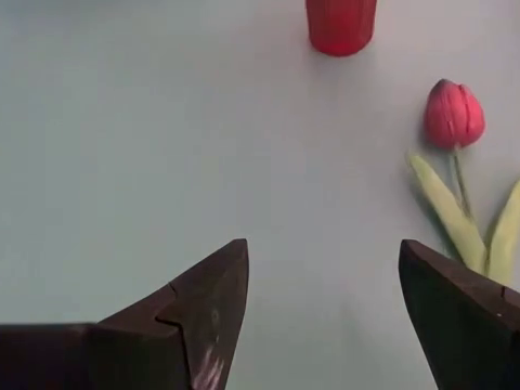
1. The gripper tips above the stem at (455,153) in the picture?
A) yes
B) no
B)
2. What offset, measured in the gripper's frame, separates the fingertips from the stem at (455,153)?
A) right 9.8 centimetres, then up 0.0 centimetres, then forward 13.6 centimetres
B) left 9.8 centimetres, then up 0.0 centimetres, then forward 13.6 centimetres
A)
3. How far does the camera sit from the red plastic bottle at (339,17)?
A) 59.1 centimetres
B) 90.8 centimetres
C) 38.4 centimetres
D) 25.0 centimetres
D)
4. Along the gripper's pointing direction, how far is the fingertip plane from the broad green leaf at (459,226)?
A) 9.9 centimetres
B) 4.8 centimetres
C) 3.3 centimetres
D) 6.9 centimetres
A)
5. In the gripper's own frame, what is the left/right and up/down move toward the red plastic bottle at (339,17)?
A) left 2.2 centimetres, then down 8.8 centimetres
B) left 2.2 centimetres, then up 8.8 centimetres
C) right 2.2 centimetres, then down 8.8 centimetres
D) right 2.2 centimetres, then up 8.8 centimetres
D)
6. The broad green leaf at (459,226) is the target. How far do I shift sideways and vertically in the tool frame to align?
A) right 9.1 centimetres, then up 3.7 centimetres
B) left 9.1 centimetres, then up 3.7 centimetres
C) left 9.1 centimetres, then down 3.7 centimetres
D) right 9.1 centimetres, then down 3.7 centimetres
D)
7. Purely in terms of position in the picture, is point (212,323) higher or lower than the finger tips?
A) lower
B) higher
A)
